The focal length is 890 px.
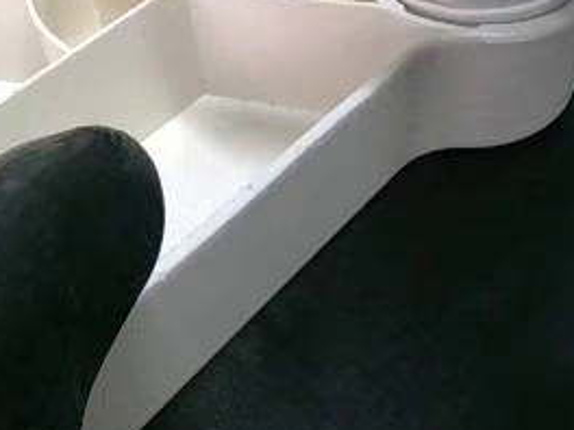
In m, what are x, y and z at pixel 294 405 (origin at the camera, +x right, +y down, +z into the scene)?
(0.001, 0.030, 0.146)

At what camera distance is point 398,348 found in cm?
15.1

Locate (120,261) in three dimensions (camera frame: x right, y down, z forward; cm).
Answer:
(-1.6, 0.4, 8.9)

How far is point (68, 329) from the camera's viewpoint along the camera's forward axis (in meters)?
0.078

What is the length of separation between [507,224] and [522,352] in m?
0.028

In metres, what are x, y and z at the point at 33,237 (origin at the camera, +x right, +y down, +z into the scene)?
(-0.020, 0.002, 0.074)

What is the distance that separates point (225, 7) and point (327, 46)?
21 mm

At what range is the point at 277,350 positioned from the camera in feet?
0.499

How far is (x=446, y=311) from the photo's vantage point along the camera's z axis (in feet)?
0.509

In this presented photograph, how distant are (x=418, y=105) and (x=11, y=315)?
0.110 m

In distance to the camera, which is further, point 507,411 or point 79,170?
point 507,411

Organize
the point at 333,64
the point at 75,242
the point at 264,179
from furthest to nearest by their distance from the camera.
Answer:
the point at 333,64 → the point at 264,179 → the point at 75,242

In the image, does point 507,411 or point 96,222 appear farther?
point 507,411

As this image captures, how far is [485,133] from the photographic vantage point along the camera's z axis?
17.3 centimetres

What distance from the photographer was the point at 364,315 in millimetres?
156

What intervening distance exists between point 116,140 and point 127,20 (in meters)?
0.069

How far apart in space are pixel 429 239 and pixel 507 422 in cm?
3.8

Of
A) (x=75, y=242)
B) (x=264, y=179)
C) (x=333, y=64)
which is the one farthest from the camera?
(x=333, y=64)

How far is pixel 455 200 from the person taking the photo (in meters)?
0.171

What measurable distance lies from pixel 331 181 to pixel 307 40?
0.029m

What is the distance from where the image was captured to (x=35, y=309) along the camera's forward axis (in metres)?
0.072

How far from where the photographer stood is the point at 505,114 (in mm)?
169

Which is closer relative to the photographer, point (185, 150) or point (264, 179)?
point (264, 179)
